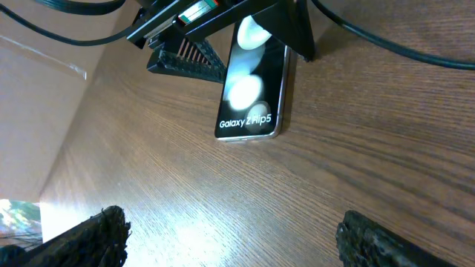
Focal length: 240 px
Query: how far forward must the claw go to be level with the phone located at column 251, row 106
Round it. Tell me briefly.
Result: 13 cm in the pointing direction.
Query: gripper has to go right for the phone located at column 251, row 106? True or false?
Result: true
